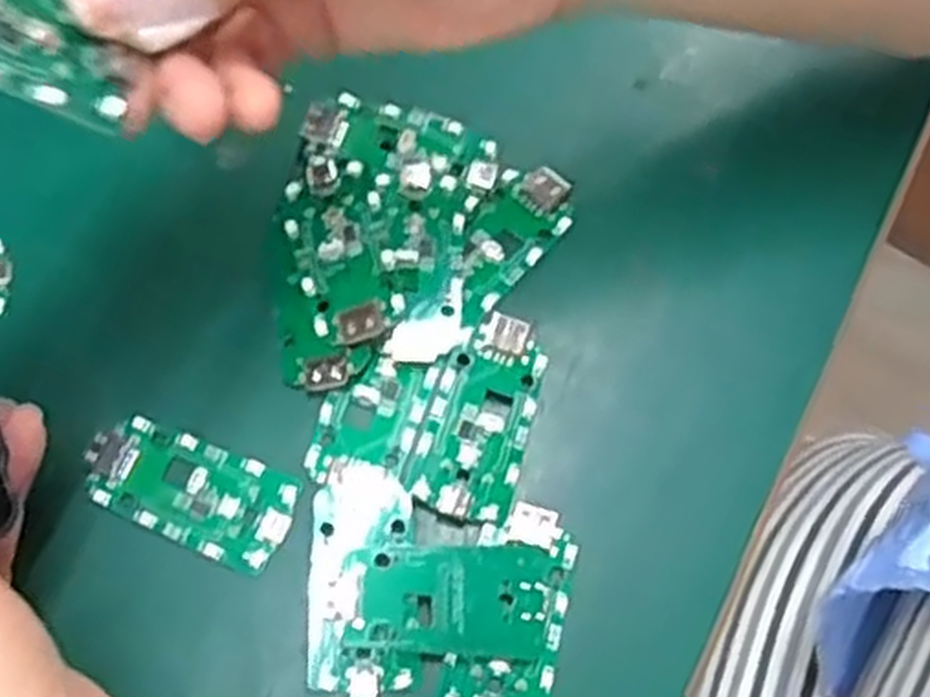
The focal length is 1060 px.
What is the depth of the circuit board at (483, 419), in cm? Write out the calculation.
Opposite edges: (510, 315), (451, 524)
Real size ≈ 6.6 cm
Size in the image = √((510 − 451)² + (524 − 315)²) = 217 px
Distance from the camera = focal length × real size / size in the image = 1060 × 6.6 / 217 = 32.2 cm
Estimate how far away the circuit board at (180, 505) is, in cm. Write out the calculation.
Opposite edges: (87, 450), (290, 532)
Real size ≈ 6.5 cm
Size in the image = √((290 − 87)² + (532 − 450)²) = 219 px
Distance from the camera = focal length × real size / size in the image = 1060 × 6.5 / 219 = 31.5 cm
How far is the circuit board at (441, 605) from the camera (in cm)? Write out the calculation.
Opposite edges: (358, 596), (547, 606)
Real size ≈ 5.4 cm
Size in the image = √((547 − 358)² + (606 − 596)²) = 189 px
Distance from the camera = focal length × real size / size in the image = 1060 × 5.4 / 189 = 30.3 cm
